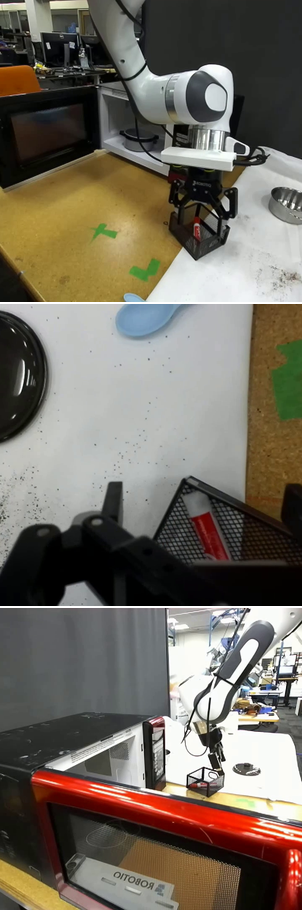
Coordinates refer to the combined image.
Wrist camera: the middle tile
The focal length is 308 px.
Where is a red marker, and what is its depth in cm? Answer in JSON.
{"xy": [210, 534], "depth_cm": 21.6}
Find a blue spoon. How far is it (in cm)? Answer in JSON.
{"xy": [144, 319], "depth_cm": 25.0}
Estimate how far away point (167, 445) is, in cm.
24.6
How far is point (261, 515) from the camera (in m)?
0.219
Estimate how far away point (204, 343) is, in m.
0.242
